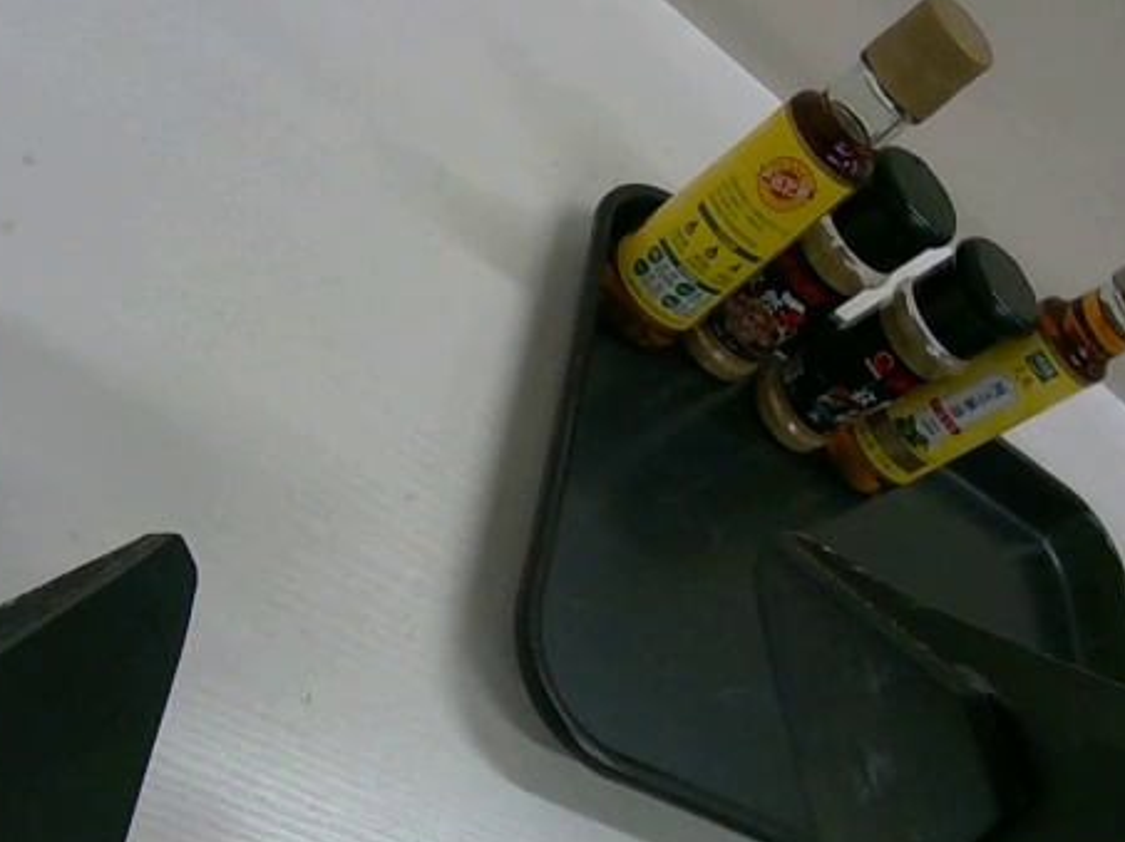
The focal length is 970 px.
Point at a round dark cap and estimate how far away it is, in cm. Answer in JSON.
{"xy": [897, 217], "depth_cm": 32.4}
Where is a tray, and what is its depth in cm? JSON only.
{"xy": [664, 485], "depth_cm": 35.2}
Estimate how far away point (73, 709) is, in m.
0.111
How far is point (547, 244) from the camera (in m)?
0.376
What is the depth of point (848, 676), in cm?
11.2
